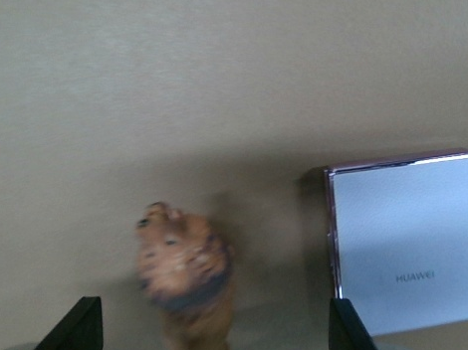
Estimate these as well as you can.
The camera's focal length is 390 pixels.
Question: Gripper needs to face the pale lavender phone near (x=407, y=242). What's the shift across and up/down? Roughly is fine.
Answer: right 9 centimetres, then up 2 centimetres

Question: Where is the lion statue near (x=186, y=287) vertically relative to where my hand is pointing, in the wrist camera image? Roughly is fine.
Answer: up 2 centimetres

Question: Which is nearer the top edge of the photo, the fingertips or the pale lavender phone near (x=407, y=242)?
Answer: the pale lavender phone near (x=407, y=242)

